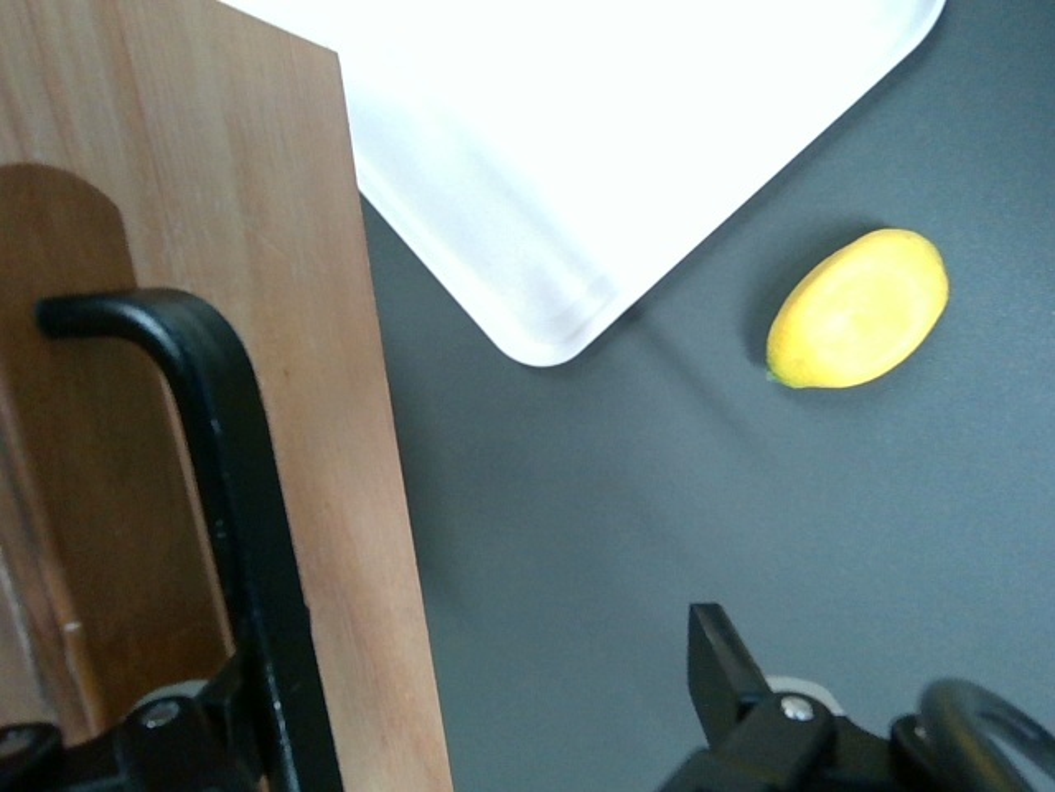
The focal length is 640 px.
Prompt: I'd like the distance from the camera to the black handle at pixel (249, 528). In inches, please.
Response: Approximately 4.4 in.

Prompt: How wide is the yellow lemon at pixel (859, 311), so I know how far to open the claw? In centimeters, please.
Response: Approximately 5.7 cm.

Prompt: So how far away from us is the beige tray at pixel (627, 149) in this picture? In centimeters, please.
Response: The beige tray at pixel (627, 149) sits about 32.1 cm away.

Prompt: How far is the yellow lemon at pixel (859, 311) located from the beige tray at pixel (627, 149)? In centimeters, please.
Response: That's roughly 13.7 cm.

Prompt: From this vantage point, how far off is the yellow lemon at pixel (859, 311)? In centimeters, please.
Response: About 27.4 cm.

